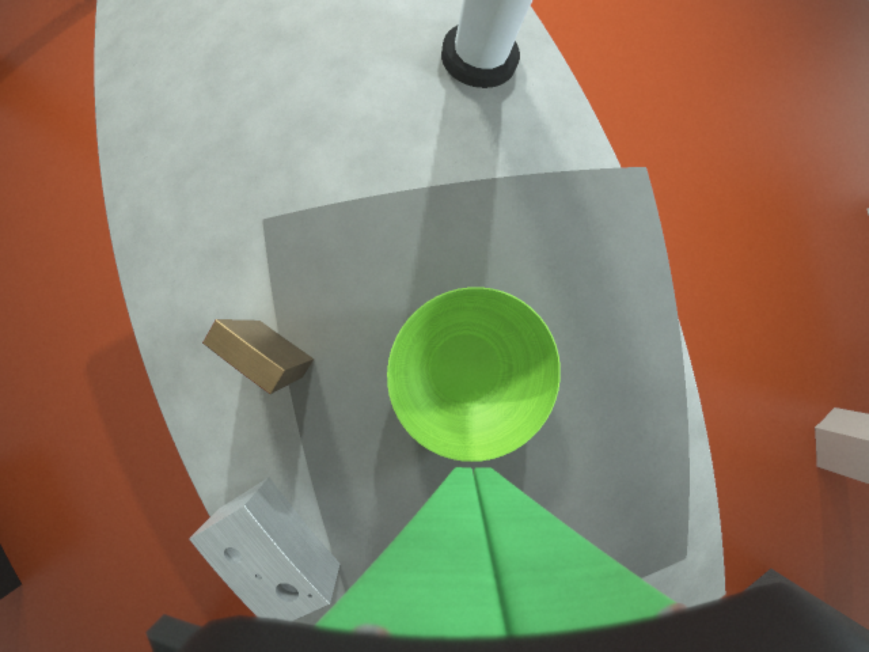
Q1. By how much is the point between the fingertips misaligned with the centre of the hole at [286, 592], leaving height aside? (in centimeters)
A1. 24.8

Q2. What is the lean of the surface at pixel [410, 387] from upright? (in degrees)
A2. 43

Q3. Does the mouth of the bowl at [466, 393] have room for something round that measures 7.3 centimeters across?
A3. Yes

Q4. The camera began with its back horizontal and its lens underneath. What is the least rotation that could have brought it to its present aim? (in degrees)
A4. 4

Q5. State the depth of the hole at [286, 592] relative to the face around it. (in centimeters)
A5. 1.7

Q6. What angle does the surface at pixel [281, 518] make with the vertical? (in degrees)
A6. 0

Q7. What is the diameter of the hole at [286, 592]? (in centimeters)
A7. 2.4

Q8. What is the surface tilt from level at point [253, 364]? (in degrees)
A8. 0

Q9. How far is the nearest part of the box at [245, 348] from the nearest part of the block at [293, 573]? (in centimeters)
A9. 11.7

